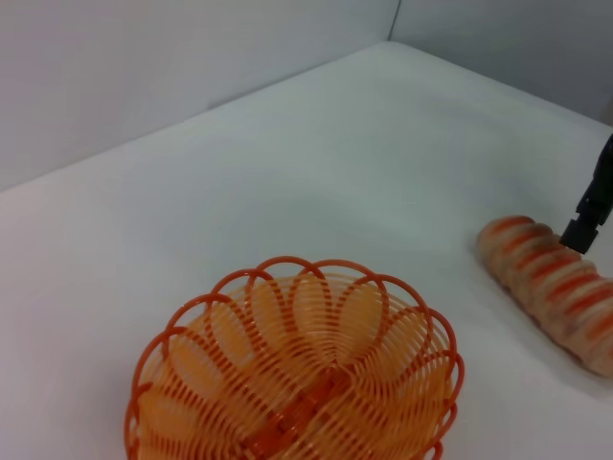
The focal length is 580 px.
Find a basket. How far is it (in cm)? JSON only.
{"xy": [313, 364], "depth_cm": 31.7}
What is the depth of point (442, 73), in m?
0.753
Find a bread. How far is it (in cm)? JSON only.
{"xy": [560, 289], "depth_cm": 37.4}
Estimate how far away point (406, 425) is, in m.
0.287
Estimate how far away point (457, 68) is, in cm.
77.8
